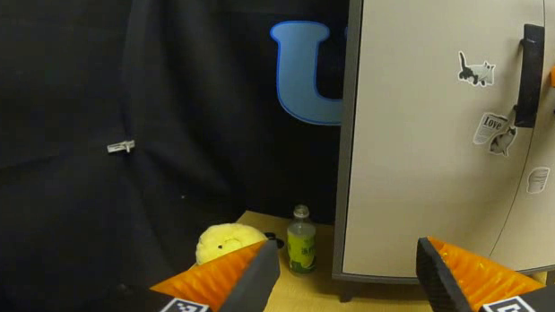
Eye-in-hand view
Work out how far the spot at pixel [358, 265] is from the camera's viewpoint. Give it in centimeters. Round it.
46

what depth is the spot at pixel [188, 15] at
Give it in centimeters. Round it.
74

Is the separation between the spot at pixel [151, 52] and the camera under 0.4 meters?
No.

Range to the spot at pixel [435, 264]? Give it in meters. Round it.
0.11

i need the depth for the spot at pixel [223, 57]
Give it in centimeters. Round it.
78

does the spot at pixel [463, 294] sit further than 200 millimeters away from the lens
No.

